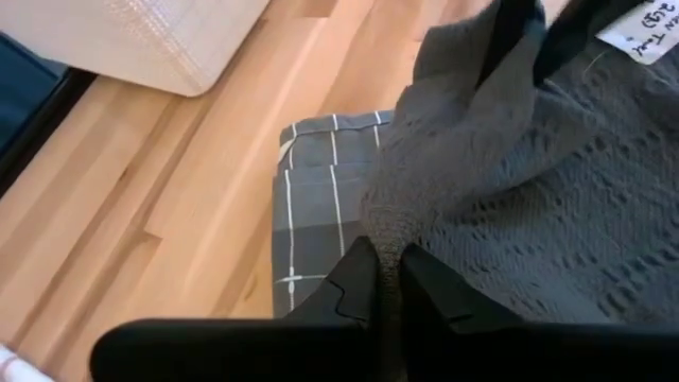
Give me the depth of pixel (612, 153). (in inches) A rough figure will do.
6
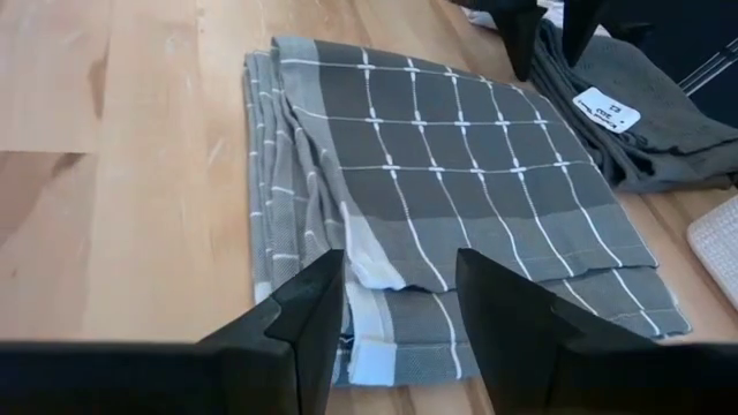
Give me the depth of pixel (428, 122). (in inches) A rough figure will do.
9
